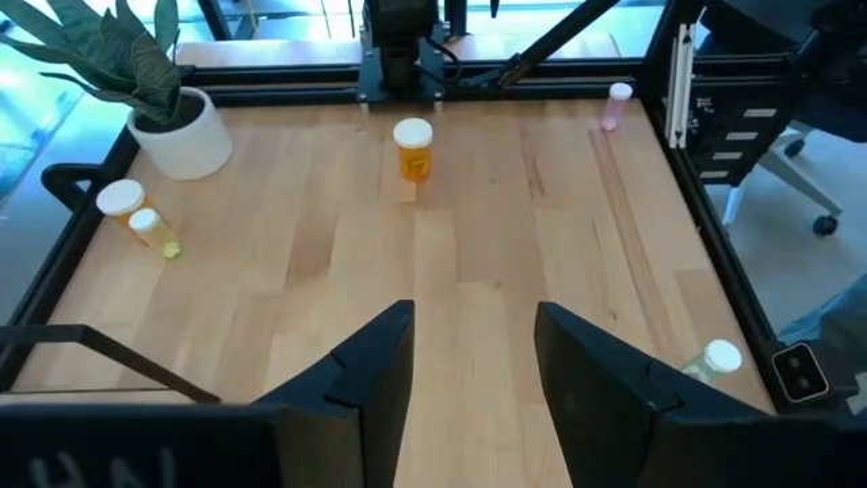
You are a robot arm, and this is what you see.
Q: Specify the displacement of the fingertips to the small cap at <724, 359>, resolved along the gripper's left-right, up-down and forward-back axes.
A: Travel 8.8 inches to the right, 6.0 inches down and 8.2 inches forward.
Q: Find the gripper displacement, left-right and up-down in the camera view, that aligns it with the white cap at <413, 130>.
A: Translate 1.5 inches to the left and 0.4 inches up.
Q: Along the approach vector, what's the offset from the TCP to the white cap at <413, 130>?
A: 16.9 inches from the fingertips.
